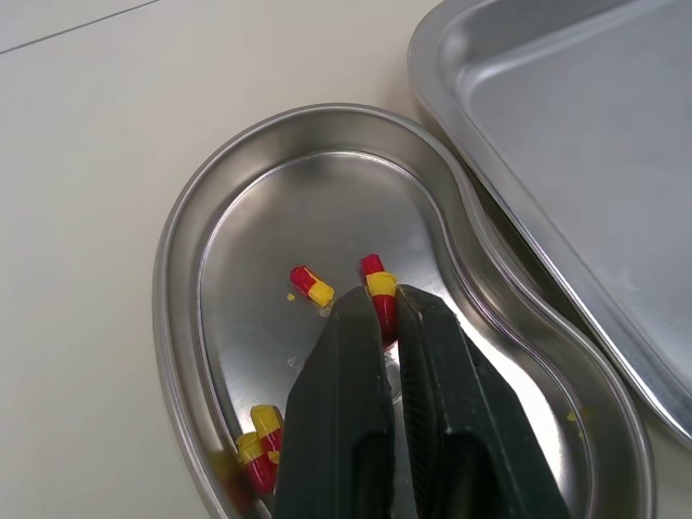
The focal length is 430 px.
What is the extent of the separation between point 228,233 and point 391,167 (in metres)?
0.069

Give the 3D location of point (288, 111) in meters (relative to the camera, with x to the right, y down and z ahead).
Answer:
(-0.022, -0.055, 0.160)

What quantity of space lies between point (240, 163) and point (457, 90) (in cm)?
10.3

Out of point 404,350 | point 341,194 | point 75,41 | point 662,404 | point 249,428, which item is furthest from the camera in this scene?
point 75,41

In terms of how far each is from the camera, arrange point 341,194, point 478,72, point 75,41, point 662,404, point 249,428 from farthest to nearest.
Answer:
point 75,41, point 478,72, point 341,194, point 249,428, point 662,404

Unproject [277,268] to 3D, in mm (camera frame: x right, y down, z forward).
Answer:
(-26, 3, 157)

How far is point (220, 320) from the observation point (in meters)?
0.151

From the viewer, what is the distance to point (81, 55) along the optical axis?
0.720 feet

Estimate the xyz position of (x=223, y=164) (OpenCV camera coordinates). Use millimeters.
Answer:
(-45, -35, 155)

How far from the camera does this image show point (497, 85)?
19.3 cm

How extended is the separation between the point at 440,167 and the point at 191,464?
12.1 centimetres

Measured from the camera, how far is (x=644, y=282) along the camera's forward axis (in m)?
0.150

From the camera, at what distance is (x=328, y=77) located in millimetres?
201

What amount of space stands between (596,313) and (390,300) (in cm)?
5.9

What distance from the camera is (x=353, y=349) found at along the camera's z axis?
0.072 metres

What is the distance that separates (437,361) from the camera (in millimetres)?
68

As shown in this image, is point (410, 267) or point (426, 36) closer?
point (410, 267)

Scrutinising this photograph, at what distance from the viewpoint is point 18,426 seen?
0.457 feet

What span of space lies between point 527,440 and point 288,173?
13.6 centimetres

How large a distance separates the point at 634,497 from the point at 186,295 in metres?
0.141

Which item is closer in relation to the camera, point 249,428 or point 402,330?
point 402,330

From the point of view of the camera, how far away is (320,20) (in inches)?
8.62

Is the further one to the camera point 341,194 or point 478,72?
point 478,72
